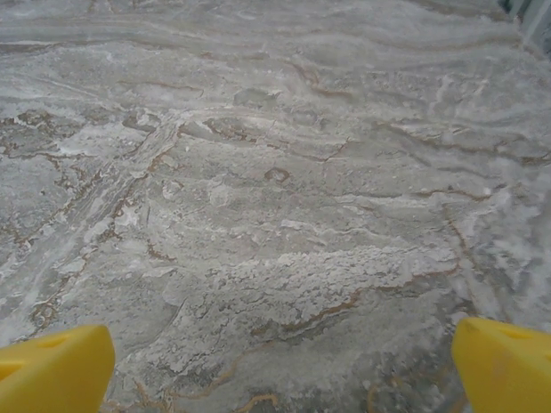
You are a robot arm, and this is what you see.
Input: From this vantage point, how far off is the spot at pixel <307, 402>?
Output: The camera is 13.7 centimetres from the spot at pixel <307, 402>.
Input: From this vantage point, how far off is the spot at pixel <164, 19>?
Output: The camera is 32.7 centimetres from the spot at pixel <164, 19>.
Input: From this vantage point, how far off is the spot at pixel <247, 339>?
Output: The camera is 15.1 centimetres from the spot at pixel <247, 339>.
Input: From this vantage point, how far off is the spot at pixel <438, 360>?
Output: The camera is 14.6 centimetres from the spot at pixel <438, 360>.
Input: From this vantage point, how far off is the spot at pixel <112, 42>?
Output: The camera is 30.1 centimetres from the spot at pixel <112, 42>.
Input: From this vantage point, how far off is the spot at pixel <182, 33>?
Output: The camera is 31.1 centimetres from the spot at pixel <182, 33>.
